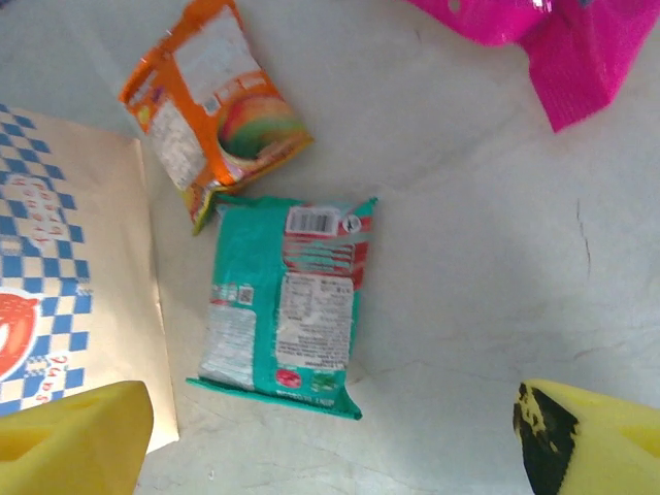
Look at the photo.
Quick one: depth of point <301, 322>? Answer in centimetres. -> 25.5 centimetres
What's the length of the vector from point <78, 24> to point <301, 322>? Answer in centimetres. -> 41.3 centimetres
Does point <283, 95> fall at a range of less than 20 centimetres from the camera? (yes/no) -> No
